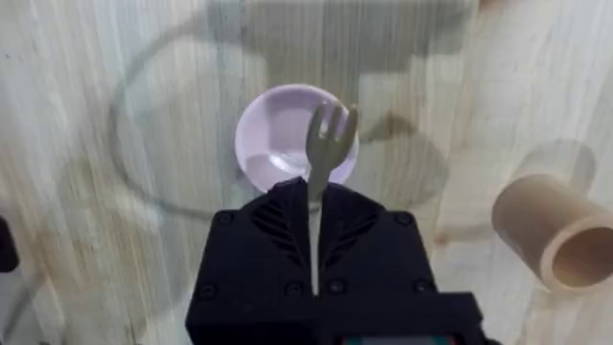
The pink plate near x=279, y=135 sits 0.23 m from the camera.
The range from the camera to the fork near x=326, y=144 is 0.20 m.
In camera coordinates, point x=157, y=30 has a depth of 0.21 m.
